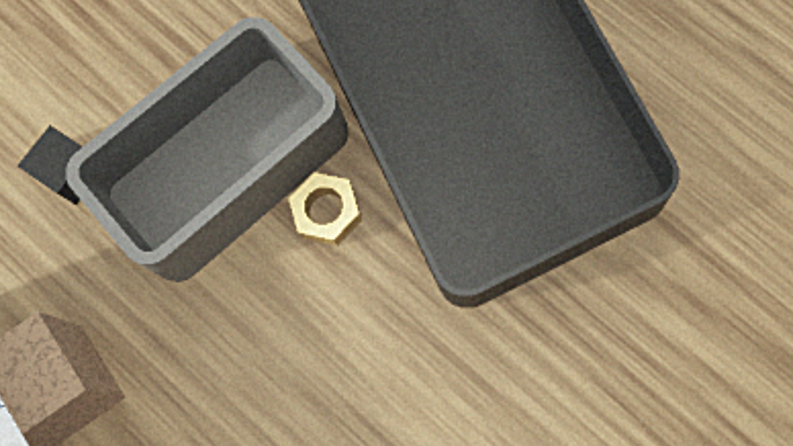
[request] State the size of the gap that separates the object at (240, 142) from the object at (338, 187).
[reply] 0.2 inches
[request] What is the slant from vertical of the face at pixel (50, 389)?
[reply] 90°
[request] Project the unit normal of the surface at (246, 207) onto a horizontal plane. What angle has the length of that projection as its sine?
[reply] 90°
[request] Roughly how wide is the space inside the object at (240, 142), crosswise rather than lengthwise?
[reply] 2.3 inches
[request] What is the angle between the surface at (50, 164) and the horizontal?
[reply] 0°
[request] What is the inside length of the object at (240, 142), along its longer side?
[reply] 4.5 inches
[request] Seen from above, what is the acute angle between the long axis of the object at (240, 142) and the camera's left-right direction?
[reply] 42°
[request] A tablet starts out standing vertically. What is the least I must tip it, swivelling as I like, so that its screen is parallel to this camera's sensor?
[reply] 77°
